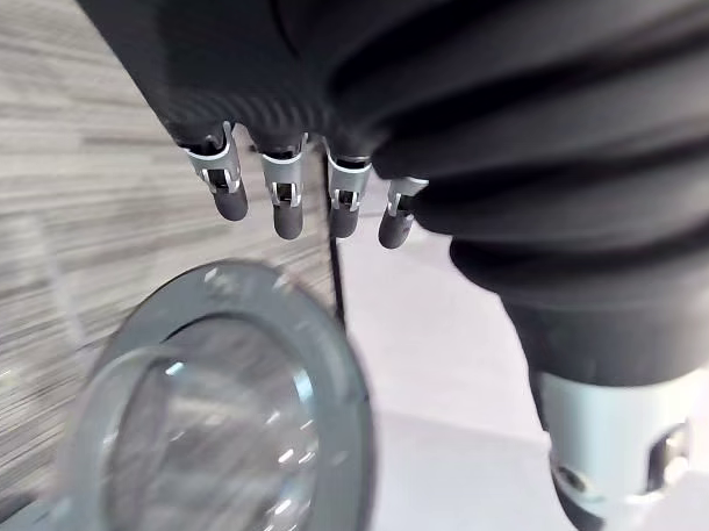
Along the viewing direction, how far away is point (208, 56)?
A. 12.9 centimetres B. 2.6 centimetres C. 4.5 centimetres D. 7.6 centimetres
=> D.
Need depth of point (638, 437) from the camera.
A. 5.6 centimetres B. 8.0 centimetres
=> B.
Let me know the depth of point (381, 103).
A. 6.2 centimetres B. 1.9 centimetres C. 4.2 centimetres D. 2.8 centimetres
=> A.
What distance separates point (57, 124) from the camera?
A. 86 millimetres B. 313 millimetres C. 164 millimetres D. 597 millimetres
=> D.
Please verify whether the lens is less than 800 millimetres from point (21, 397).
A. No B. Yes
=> B.
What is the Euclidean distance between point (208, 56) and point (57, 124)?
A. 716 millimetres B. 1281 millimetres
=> A.
